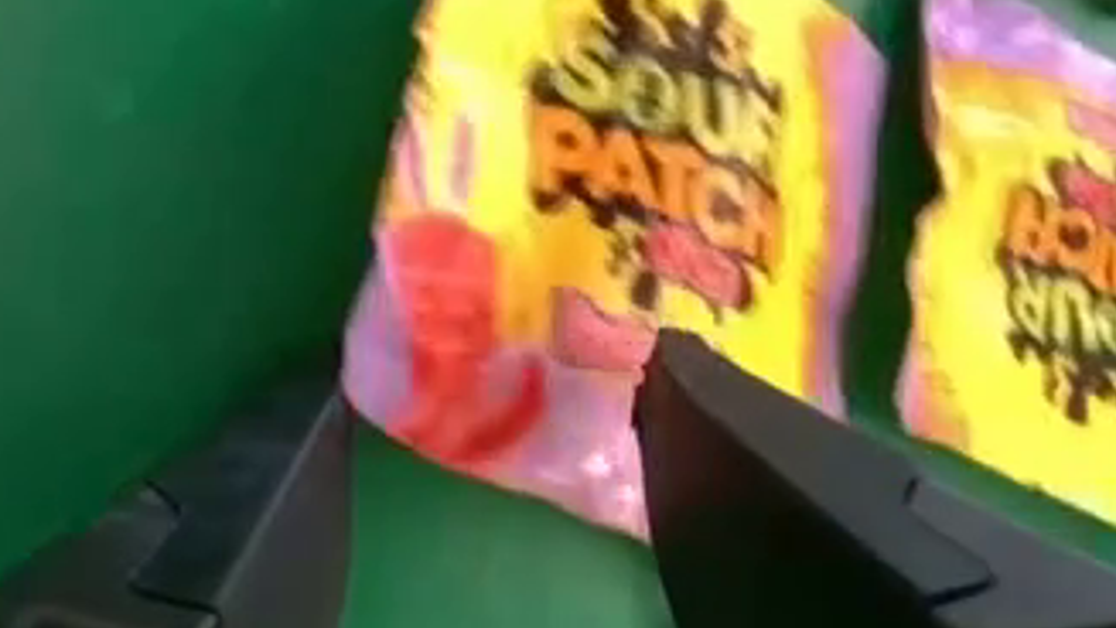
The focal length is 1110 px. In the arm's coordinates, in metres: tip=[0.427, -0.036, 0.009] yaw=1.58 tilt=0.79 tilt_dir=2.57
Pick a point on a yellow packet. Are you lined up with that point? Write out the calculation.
Yellow packet: at (1080, 175)
Where the gripper would land if lowered vertically: (511, 379)
Error right in the picture ~ 0.104 m
Error up in the picture ~ 0.036 m
Picture right, in the arm's axes = (cos(yaw), sin(yaw)) = (cos(1.58), sin(1.58)) = (-0.009, 1.000)
Picture up, in the arm's axes = (-sin(yaw), cos(yaw)) = (-1.000, -0.009)
Move = error right * picture right + error up * picture up = 0.104 * (-0.009, 1.000) + 0.036 * (-1.000, -0.009) = (-0.037, 0.104) m
New position = tip + move = (0.427, -0.036) + (-0.037, 0.104) = (0.390, 0.068) m
Distance to move = sqrt((-0.037)**2 + 0.104**2) = 0.110 m
Lined up (within 0.02 m)? 0.110 >= 0.02, so no
